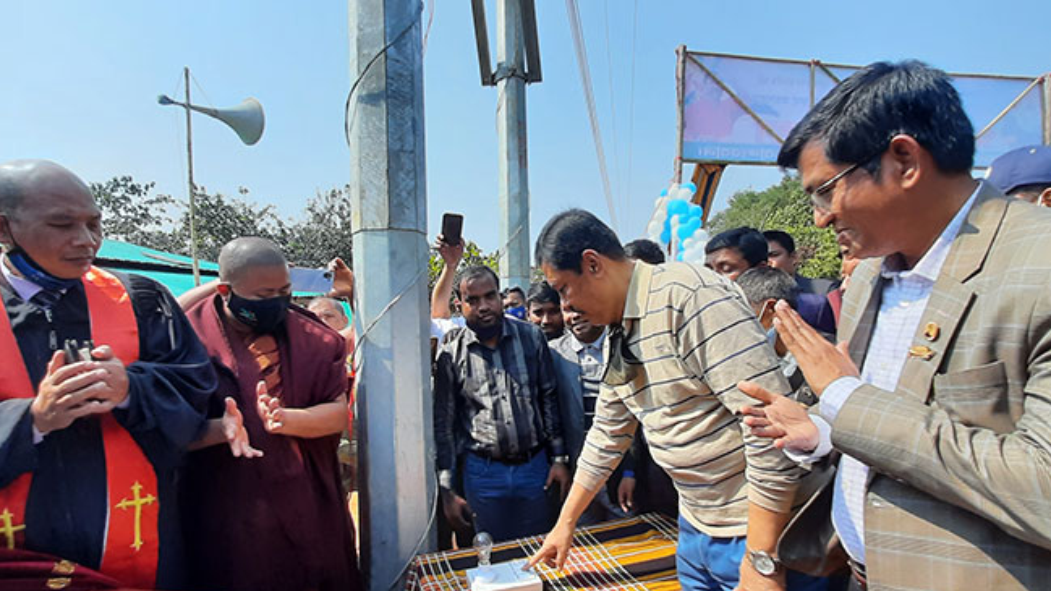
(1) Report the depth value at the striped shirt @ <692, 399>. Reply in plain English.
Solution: From the lens, the striped shirt @ <692, 399> is about 1.35 metres away.
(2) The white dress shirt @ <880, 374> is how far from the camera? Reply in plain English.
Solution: The estimated depth of the white dress shirt @ <880, 374> from the camera is 1.05 metres.
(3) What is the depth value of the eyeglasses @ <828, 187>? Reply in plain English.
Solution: In camera coordinates, the eyeglasses @ <828, 187> has a depth of 1.01 metres.
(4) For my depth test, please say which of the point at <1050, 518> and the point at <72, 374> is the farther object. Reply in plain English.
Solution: Between the point at <72, 374> and the point at <1050, 518>, the one that lies farther from the camera is the point at <72, 374>.
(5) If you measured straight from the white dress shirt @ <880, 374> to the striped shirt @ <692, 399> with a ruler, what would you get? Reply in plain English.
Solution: The real-world distance between the white dress shirt @ <880, 374> and the striped shirt @ <692, 399> is approximately 0.38 metres.
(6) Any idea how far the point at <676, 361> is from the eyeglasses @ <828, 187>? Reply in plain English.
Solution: The direct distance between the point at <676, 361> and the eyeglasses @ <828, 187> works out to 0.47 metres.
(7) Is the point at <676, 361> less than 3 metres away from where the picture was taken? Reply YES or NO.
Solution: YES.
